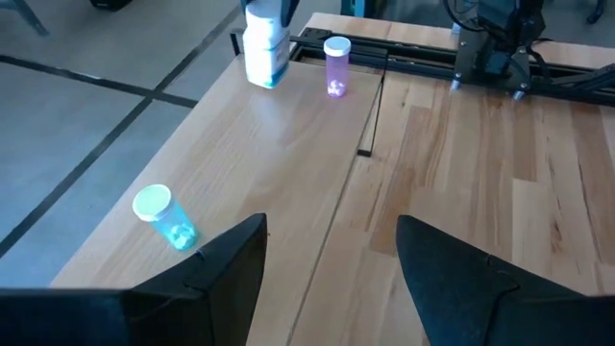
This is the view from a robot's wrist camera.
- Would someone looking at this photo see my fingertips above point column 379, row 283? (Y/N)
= Y
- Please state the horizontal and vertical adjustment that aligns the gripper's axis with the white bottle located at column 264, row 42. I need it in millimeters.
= 58 left / 75 up
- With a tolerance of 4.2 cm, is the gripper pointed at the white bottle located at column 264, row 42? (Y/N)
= N
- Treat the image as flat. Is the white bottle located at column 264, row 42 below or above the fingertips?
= above
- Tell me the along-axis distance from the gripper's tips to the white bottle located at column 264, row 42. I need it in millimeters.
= 255
